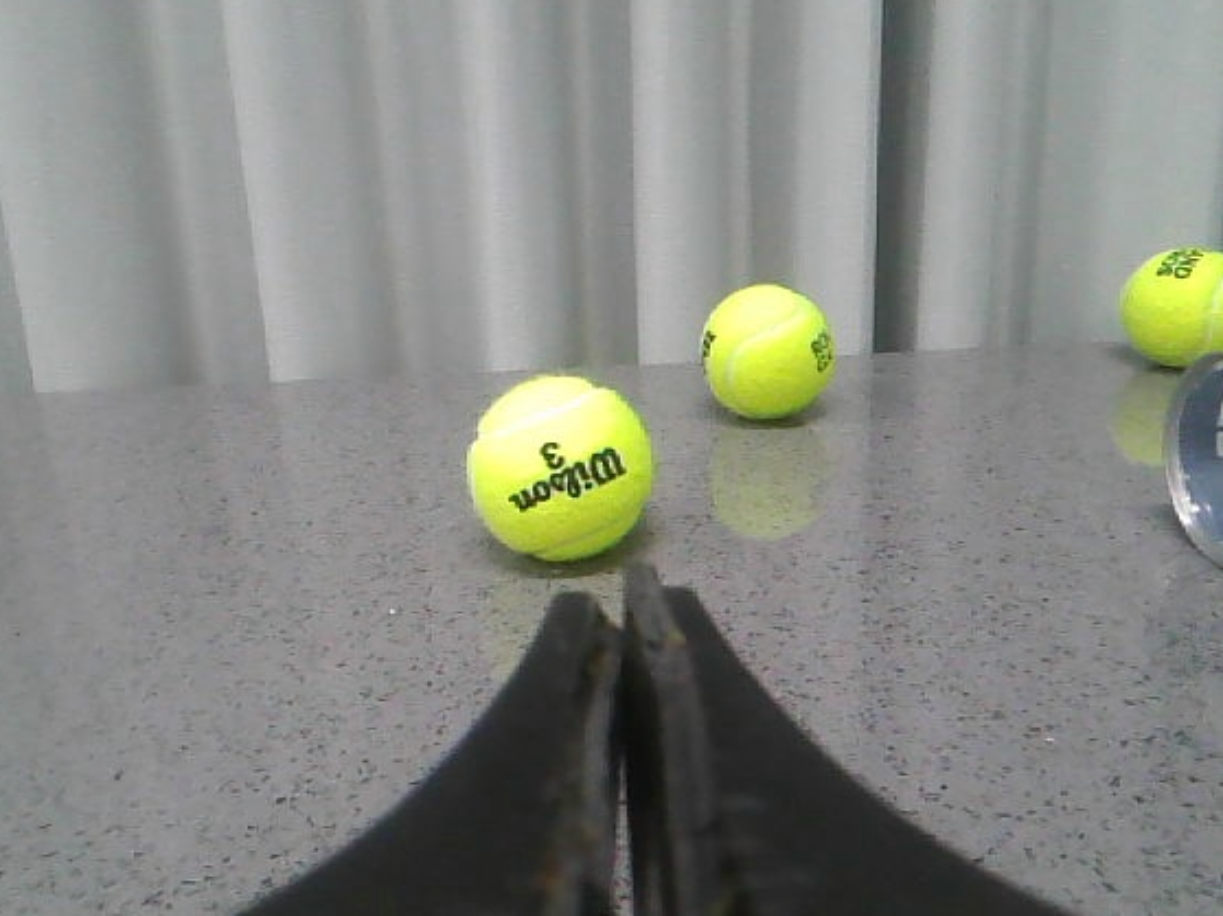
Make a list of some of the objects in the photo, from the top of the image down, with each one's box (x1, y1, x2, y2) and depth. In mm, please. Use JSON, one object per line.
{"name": "yellow tennis ball", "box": [701, 285, 835, 419], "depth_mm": 517}
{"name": "yellow tennis ball", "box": [467, 375, 653, 561], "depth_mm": 366}

